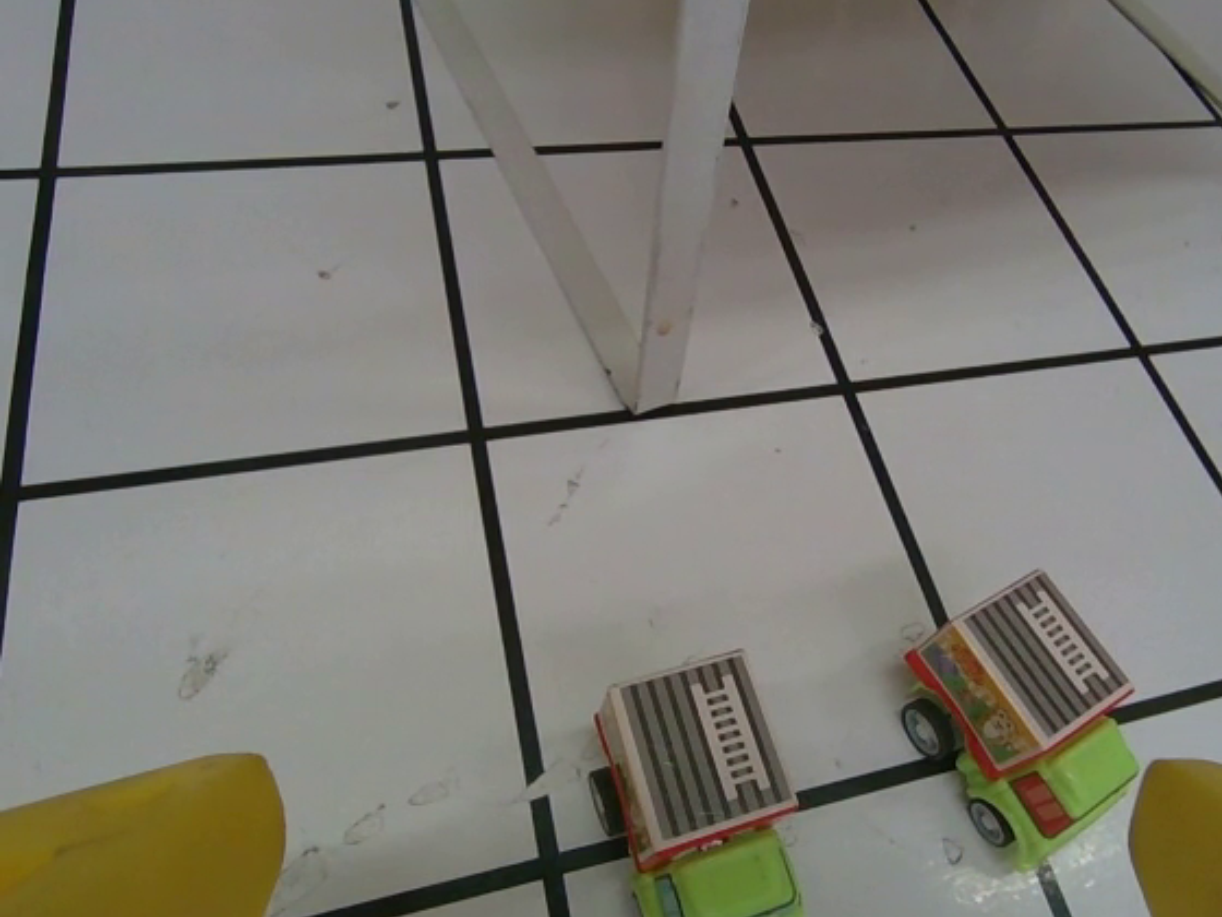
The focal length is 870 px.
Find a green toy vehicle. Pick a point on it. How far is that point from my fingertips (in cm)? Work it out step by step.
Where the fingertips would meet: at (707, 799), depth ≈ 9.4 cm
Green toy vehicle: at (1020, 686), depth ≈ 16.2 cm
Forward = object depth - fingertip depth = 16.2 - 9.4 = 6.8 cm
Right of the fingertips ≈ 6.0 cm
Down from the fingertips ≈ 0.4 cm
Total distance = sqrt(forward^2 + right^2 + down^2) = sqrt(6.8^2 + 6.0^2 + 0.4^2) = 9.1 cm
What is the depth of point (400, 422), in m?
0.210
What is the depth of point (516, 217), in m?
0.250
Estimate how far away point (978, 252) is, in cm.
27.5
